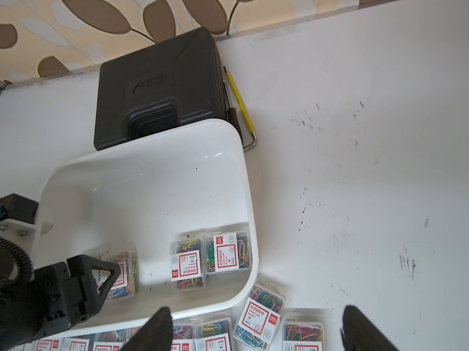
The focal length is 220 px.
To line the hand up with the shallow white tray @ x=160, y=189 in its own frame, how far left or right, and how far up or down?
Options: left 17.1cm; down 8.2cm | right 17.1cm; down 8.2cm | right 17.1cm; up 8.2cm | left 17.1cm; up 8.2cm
left 17.1cm; down 8.2cm
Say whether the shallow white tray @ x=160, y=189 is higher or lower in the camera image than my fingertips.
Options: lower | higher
higher
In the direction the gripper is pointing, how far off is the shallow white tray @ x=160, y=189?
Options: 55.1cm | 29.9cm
29.9cm
